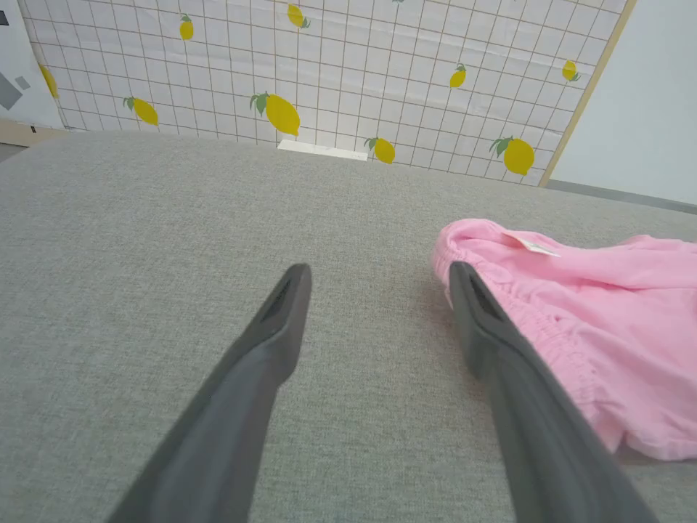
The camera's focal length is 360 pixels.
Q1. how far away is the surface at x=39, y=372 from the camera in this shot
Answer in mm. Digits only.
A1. 175

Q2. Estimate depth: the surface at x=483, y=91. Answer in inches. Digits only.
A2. 30.0

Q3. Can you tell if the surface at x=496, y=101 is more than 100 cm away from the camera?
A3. no

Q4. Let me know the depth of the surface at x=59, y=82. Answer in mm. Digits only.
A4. 839

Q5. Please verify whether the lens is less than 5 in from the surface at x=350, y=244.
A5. no

